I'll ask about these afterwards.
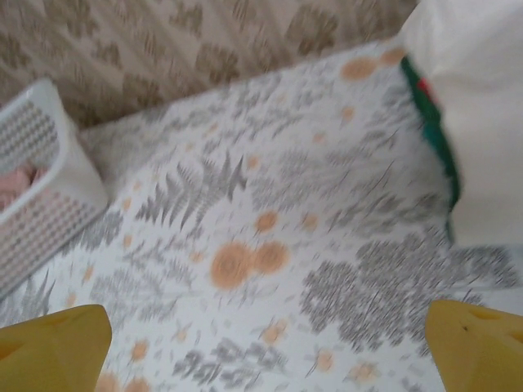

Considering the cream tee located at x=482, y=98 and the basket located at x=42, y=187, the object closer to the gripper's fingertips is the cream tee.
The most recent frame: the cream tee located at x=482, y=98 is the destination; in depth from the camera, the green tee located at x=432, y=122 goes closer
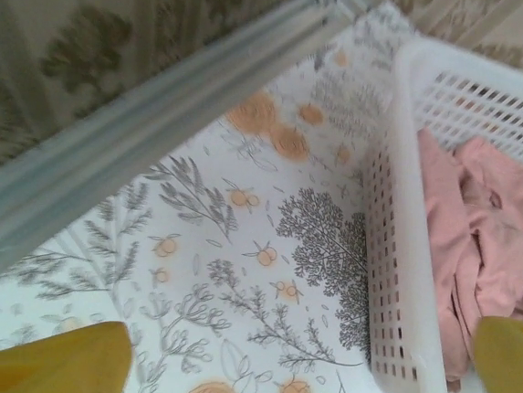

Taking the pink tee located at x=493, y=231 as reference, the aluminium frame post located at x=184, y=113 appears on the left side in the photo.
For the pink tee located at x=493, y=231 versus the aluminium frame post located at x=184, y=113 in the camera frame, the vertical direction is down.
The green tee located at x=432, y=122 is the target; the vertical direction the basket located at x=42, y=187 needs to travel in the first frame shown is up.
